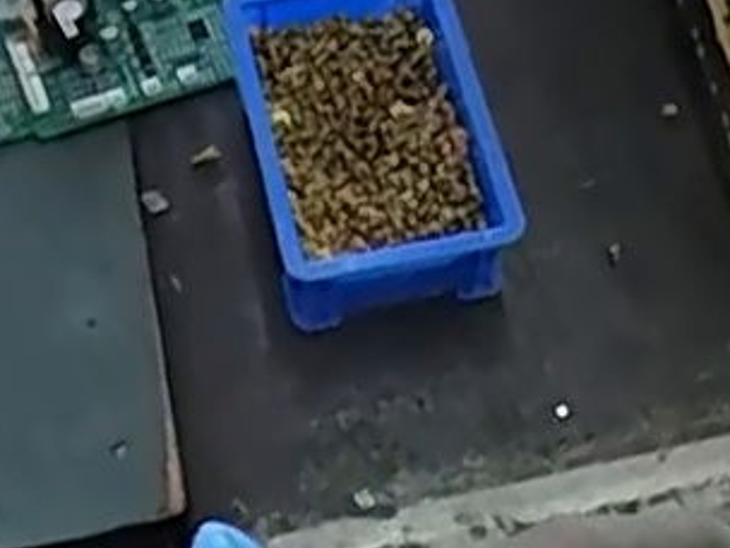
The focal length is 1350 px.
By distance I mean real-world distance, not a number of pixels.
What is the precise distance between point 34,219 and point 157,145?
66mm

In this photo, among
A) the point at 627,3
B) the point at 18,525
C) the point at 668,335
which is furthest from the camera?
the point at 627,3

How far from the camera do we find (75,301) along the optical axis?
56.8 cm

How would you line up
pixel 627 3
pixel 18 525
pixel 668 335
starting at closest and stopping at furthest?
pixel 18 525
pixel 668 335
pixel 627 3

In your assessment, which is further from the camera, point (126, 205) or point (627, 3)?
point (627, 3)

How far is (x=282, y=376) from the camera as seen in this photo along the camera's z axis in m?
0.558

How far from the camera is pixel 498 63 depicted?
0.639 m

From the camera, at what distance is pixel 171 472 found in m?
0.541

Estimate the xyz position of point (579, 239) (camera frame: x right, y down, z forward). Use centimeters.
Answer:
(9.5, -1.5, 59.7)

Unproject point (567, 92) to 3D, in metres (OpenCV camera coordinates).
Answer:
(0.096, -0.086, 0.638)

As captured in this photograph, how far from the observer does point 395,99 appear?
59.4cm

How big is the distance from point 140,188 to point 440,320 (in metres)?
0.146

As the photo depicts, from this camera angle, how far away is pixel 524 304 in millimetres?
581

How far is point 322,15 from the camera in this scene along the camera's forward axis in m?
0.601

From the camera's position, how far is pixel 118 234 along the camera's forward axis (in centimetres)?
58.5

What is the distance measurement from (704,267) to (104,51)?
289 millimetres

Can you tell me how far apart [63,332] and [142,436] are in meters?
0.056

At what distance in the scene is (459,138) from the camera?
1.874 feet

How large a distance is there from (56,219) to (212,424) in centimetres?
11.6

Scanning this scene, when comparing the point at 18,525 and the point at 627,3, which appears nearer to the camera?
the point at 18,525

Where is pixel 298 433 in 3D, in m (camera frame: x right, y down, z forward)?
(-0.027, 0.065, 0.548)

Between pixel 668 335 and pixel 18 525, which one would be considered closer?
pixel 18 525

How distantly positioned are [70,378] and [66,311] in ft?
0.097
